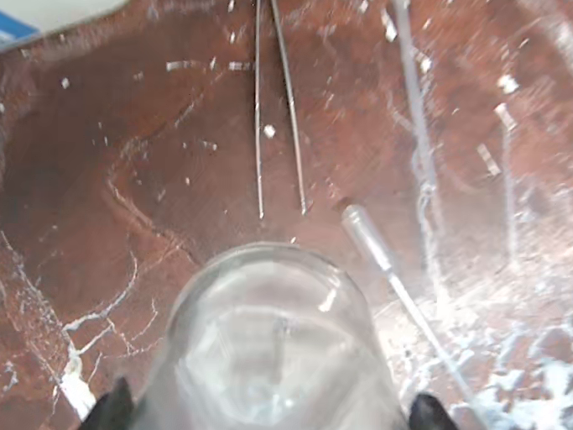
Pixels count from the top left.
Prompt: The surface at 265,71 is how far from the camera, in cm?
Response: 26.2 cm

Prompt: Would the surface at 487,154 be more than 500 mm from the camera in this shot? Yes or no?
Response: no

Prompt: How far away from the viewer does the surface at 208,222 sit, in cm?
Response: 26.7 cm

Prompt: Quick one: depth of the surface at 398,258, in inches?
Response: 10.9 in

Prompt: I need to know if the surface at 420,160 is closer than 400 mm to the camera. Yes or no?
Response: yes

